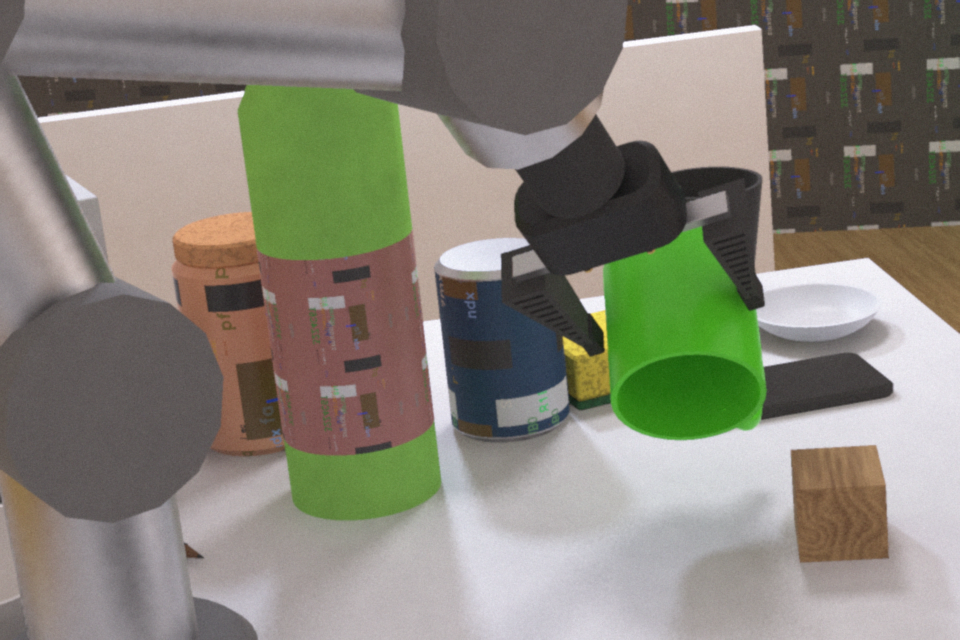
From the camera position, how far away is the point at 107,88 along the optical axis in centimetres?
437.7

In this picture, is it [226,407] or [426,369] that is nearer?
[426,369]

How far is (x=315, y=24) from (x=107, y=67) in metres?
0.087

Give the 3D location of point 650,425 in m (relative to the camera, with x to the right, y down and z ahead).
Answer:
(0.093, 0.057, 1.089)

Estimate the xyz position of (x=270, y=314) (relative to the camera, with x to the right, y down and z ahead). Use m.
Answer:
(-0.117, -0.003, 1.120)

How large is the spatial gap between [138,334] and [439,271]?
1.264 feet

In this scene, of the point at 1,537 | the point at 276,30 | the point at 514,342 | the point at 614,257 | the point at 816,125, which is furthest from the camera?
the point at 816,125

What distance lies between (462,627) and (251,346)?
0.939ft

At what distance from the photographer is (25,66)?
0.812 metres

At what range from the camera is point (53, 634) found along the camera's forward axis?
89.1 cm

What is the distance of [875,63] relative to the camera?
407.6cm

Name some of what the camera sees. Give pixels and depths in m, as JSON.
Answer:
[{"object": "bowl", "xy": [817, 311], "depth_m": 1.378}, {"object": "block", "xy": [839, 504], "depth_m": 1.016}]

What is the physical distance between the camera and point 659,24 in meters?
4.125

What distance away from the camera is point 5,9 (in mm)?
780

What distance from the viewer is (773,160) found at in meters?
4.179

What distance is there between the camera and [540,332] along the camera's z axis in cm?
120.4

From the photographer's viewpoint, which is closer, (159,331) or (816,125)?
(159,331)

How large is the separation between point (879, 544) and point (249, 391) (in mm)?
405
